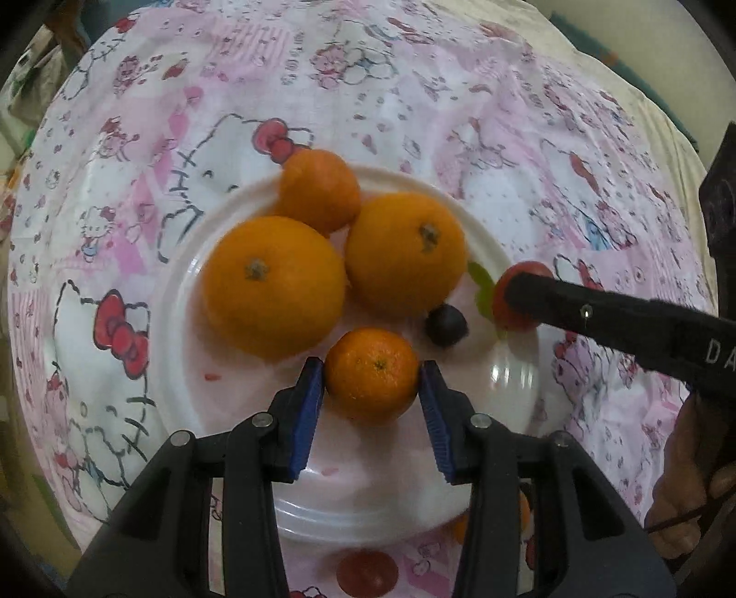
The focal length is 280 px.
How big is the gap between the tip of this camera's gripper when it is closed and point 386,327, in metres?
0.028

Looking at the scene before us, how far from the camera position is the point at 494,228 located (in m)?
0.184

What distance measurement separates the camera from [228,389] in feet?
0.388

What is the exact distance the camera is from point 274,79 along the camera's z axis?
19.1 centimetres

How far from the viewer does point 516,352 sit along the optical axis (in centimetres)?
14.2

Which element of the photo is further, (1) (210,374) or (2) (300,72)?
(2) (300,72)

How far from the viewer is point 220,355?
12.1 centimetres

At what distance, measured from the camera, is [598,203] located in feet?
0.738

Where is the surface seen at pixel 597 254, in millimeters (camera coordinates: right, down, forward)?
(209, -37, 197)

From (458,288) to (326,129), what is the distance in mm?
145

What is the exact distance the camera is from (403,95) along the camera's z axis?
19.8cm

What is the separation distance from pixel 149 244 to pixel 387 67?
0.795 feet

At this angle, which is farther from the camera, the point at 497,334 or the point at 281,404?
the point at 497,334

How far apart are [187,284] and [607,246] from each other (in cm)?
33.9

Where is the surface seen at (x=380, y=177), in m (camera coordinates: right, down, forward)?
(0.006, -0.070, 0.159)

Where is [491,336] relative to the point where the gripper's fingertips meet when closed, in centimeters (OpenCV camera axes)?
(7.1, -1.1, 2.3)

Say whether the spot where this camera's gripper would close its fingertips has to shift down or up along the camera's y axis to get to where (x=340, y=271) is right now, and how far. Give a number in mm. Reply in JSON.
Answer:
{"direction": "up", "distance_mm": 45}

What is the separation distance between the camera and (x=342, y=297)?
118 mm

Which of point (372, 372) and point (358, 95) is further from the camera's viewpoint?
point (358, 95)

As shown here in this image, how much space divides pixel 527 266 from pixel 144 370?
0.196 m

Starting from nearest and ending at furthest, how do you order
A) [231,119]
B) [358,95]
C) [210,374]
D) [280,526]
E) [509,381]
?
1. [280,526]
2. [210,374]
3. [509,381]
4. [231,119]
5. [358,95]

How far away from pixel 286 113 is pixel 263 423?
20.9 centimetres

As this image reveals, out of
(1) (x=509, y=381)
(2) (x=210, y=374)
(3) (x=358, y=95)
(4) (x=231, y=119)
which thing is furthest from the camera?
(3) (x=358, y=95)

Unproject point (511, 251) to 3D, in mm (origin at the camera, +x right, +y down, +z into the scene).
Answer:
(99, -30, 179)

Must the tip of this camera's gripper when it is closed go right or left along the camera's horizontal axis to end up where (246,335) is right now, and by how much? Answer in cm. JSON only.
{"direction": "left", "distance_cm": 4.6}

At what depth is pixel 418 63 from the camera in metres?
0.248

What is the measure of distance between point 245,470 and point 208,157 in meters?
0.184
